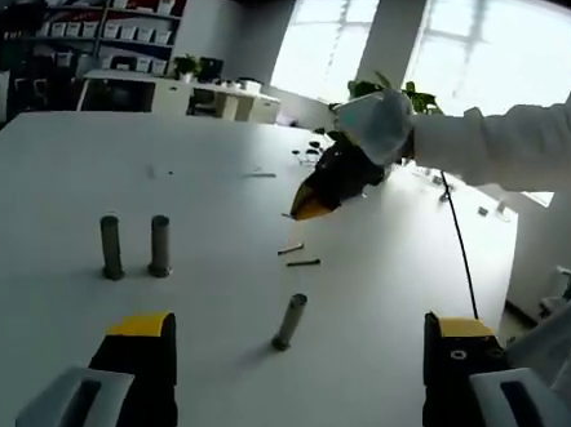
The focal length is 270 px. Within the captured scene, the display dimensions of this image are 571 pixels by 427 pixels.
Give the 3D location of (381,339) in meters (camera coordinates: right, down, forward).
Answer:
(0.107, 0.144, 0.271)

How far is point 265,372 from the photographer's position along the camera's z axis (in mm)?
207

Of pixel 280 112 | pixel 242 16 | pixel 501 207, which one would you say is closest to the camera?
pixel 501 207

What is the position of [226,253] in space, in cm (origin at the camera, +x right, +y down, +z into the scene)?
(-7.5, 5.1, 34.2)

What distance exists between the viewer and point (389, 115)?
9.16 inches

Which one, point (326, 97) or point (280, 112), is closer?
point (326, 97)

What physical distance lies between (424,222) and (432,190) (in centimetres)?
50.8

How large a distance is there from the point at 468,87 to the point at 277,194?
94.63 inches

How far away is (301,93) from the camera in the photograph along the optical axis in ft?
12.009

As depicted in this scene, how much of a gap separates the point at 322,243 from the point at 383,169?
0.176 m

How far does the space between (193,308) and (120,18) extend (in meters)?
5.633

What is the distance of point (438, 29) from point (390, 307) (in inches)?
115.08

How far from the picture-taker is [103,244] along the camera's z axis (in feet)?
0.728

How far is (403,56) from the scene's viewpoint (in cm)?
229.7

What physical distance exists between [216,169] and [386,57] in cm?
273.8

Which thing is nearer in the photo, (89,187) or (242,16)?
(89,187)

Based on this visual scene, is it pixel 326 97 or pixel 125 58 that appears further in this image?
pixel 125 58

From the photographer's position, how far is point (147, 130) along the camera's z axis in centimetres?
70.9

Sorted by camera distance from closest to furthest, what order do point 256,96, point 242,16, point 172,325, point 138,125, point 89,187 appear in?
1. point 172,325
2. point 89,187
3. point 138,125
4. point 256,96
5. point 242,16

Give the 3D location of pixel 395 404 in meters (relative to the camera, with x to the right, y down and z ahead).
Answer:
(0.100, 0.181, 0.194)

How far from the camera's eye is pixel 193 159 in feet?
1.986

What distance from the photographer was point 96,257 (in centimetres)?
25.4

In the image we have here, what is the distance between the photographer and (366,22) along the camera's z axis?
2681 mm
